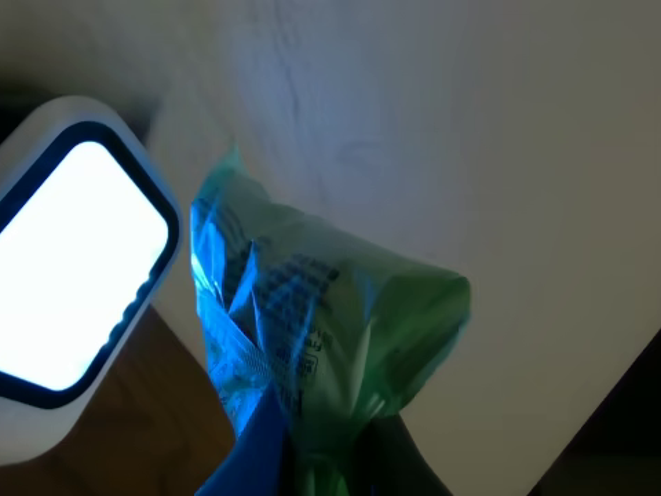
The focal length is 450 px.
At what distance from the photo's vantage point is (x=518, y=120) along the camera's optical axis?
0.191 meters

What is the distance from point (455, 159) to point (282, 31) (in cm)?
9.5

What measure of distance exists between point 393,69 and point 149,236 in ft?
0.381

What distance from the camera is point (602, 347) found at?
1.101 feet

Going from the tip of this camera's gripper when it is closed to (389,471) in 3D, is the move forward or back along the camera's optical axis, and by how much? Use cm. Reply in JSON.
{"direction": "back", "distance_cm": 3.8}

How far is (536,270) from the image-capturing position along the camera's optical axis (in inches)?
10.56

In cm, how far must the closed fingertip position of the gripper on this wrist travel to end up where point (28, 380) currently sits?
10.3

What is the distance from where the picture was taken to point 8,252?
0.405 ft

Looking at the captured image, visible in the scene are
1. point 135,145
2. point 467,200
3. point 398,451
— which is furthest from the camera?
point 467,200

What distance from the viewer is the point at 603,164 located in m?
0.206

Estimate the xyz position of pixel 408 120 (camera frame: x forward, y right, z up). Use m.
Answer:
(0.194, 0.034, 0.055)

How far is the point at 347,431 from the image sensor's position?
0.067m

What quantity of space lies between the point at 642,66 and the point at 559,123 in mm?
33

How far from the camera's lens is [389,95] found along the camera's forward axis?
7.28 inches

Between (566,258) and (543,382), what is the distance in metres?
0.173

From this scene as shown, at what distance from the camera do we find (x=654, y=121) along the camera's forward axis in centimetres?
18.9

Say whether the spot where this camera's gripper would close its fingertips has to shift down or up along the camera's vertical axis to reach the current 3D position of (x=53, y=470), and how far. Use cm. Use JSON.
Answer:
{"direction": "down", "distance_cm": 8.3}

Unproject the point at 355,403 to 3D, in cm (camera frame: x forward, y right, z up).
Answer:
(7.3, 0.4, -2.5)

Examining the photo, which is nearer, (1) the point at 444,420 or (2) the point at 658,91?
(2) the point at 658,91

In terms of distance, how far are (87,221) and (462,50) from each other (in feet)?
0.483

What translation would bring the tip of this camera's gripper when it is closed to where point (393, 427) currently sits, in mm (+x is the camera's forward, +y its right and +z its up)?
(-25, 12, 7)

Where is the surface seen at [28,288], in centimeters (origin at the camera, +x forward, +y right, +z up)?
(13.1, -9.0, -1.2)

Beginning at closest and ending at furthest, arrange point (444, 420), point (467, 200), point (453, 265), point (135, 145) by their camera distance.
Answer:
1. point (135, 145)
2. point (467, 200)
3. point (453, 265)
4. point (444, 420)

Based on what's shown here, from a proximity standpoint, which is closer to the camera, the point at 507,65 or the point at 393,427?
the point at 393,427

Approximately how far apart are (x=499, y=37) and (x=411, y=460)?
15.7cm

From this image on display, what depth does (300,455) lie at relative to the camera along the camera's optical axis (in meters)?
0.061

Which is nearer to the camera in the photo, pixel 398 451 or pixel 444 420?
pixel 398 451
